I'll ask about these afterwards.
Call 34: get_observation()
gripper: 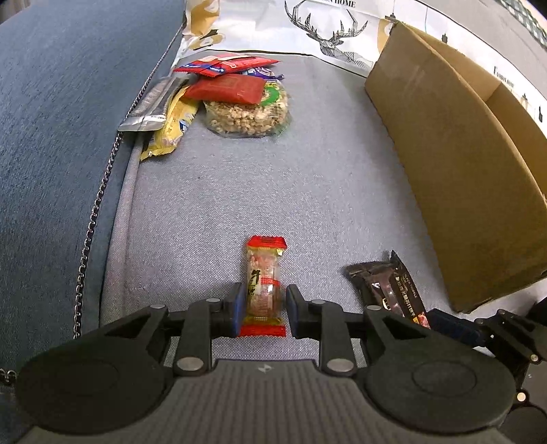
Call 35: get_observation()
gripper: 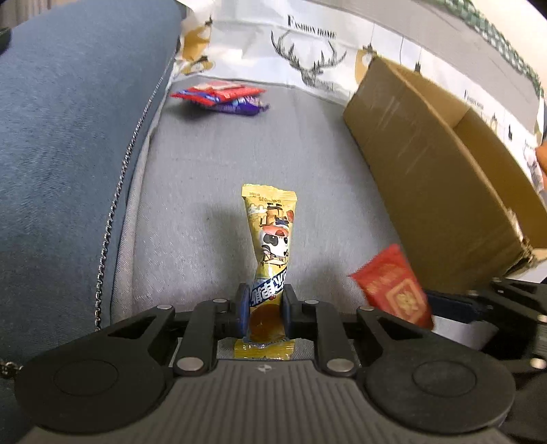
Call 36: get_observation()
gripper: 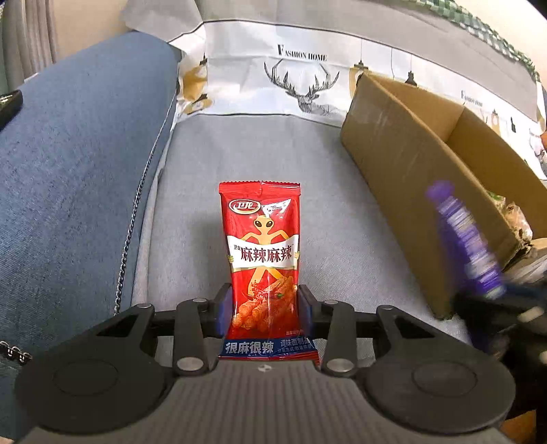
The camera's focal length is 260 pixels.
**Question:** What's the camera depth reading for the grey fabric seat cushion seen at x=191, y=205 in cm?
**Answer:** 27.4

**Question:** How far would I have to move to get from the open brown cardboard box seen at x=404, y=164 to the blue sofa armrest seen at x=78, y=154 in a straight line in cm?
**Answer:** 31.0

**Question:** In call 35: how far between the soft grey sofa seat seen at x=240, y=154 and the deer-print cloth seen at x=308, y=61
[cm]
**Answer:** 36.8

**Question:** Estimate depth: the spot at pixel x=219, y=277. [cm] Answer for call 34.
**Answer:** 17.0

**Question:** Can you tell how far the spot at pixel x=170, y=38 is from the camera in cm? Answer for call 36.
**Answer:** 35.3

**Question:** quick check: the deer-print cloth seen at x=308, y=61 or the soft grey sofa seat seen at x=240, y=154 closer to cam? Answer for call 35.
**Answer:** soft grey sofa seat

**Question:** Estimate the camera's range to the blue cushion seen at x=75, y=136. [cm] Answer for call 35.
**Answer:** 9.6

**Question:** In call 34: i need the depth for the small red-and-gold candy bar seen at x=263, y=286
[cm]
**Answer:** 14.6

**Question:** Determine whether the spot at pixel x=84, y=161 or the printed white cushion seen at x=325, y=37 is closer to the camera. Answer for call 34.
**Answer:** spot at pixel x=84, y=161

